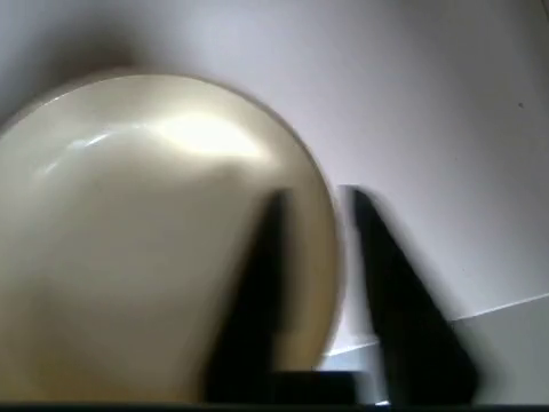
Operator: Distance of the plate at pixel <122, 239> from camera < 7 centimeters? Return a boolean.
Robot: false
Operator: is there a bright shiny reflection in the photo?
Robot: yes, there is
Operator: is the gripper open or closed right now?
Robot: open
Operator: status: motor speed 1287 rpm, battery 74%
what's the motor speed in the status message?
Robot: 1287 rpm
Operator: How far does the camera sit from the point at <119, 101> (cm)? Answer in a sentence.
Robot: Seen from the camera, the point at <119, 101> lies at a depth of 15 centimeters.
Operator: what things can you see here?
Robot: a round cream dish, black gripper fingers, a pale surface
